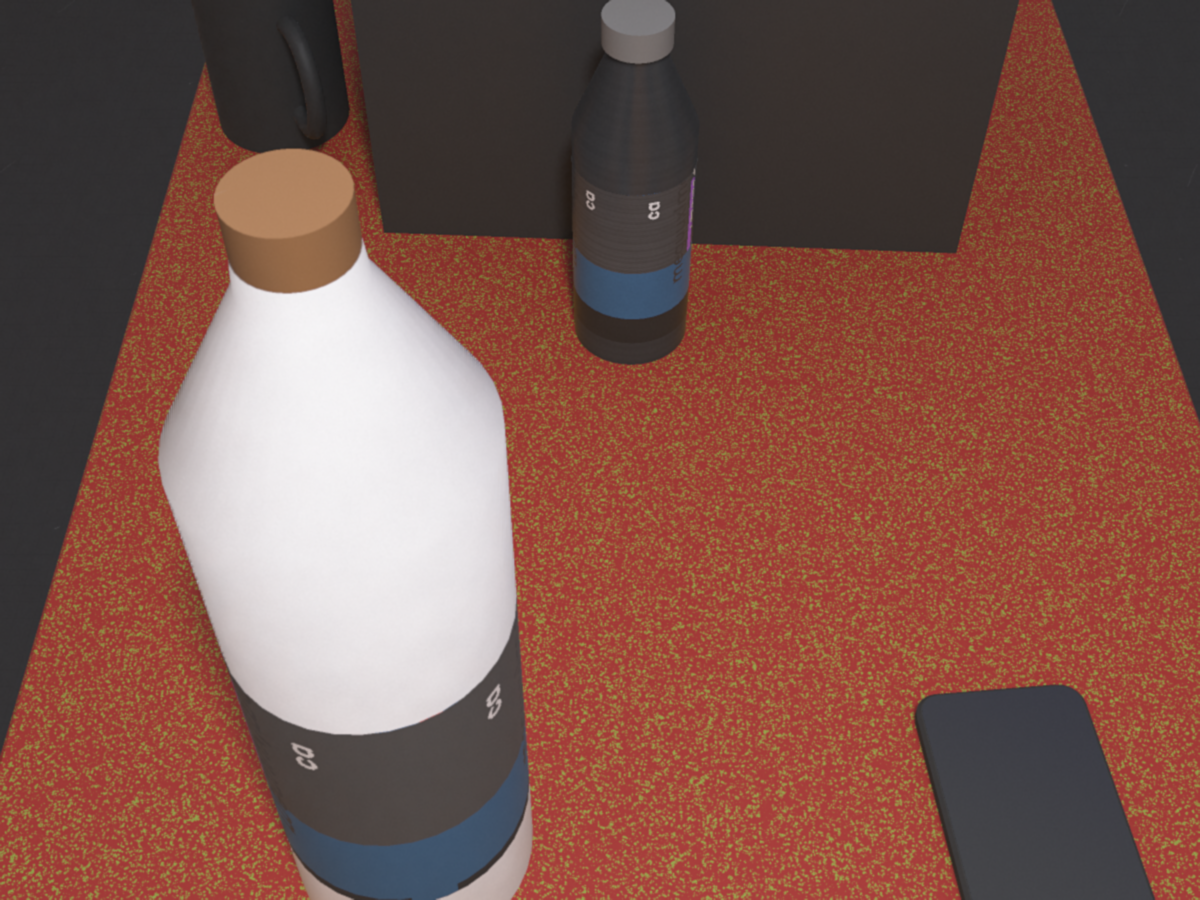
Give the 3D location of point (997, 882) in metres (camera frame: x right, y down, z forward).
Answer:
(0.145, 0.157, 0.537)

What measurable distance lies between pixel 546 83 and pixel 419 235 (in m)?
0.120

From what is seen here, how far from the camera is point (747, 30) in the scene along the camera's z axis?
67.4 cm

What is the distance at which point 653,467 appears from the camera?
0.674 m

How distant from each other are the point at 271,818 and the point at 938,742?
0.258 metres

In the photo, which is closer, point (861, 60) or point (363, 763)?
point (363, 763)

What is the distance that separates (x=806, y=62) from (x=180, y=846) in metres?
0.435

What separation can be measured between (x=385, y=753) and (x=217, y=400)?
0.416 feet

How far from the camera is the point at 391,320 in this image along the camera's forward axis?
13.50 inches

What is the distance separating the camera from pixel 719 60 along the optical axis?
2.253 feet

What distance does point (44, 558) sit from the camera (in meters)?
1.401

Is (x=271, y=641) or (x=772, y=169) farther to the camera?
(x=772, y=169)

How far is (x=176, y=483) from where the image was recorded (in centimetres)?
36.1

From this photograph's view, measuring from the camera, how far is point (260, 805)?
0.564 meters

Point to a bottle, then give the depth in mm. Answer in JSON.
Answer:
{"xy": [355, 550], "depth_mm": 350}

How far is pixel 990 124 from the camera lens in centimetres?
84.0

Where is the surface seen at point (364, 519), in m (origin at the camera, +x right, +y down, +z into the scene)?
(-0.056, 0.016, 0.348)
